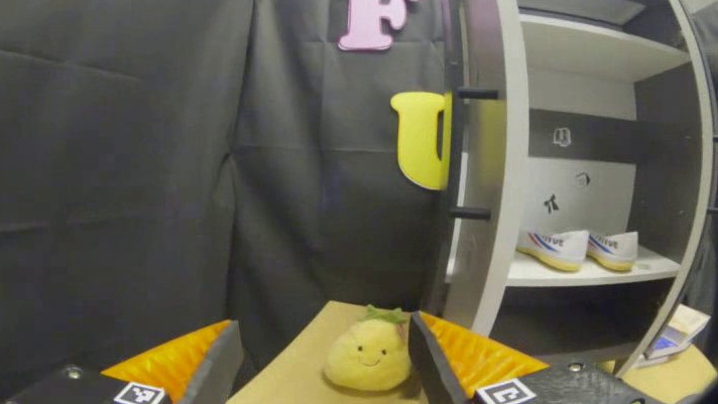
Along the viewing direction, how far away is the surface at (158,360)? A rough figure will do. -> That's 4in.
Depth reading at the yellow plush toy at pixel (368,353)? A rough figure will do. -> I'd say 25in.
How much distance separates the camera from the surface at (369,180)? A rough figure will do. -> Its depth is about 40in.
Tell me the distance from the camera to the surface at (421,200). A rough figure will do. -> Depth: 38in.
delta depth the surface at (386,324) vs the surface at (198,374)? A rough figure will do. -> By about 22in.
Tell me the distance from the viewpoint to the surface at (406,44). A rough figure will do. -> Somewhere near 36in.
